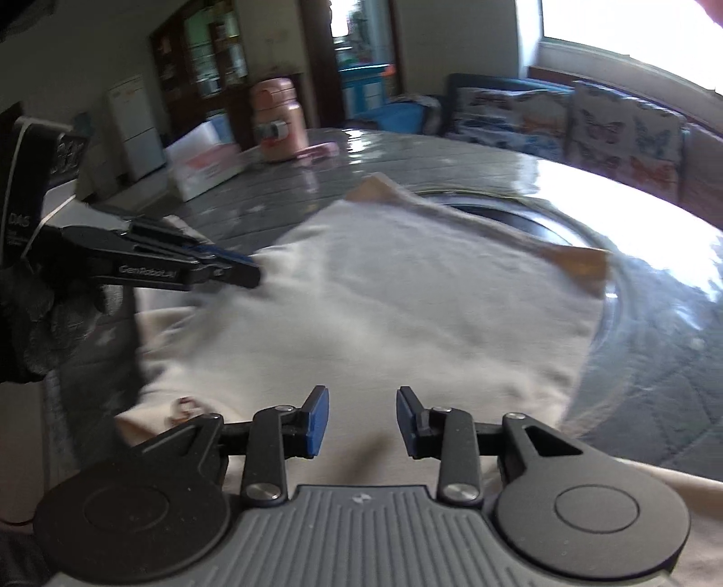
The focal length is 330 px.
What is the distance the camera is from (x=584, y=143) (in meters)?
1.187

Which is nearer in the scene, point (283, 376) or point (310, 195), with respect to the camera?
point (283, 376)

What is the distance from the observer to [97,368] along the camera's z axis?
0.759 ft

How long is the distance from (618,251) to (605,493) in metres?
0.323

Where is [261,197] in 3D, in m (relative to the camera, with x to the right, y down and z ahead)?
(-0.136, -0.157, 0.430)

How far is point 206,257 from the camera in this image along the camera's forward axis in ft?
0.661

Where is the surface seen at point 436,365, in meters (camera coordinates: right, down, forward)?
(0.046, 0.032, 0.199)

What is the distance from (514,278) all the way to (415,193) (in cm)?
18.6

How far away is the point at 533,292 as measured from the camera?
0.238 meters

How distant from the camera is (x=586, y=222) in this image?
30.8 cm

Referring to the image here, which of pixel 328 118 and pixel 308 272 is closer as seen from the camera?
pixel 308 272

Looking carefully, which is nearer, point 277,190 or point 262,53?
point 277,190

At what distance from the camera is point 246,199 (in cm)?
43.7

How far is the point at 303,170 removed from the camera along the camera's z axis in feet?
1.611

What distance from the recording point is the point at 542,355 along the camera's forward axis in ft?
0.636

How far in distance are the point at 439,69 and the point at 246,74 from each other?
199.0 centimetres

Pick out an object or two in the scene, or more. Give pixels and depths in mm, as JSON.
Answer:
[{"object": "white box", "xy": [204, 163], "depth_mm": 473}]

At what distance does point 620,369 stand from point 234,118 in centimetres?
309.6
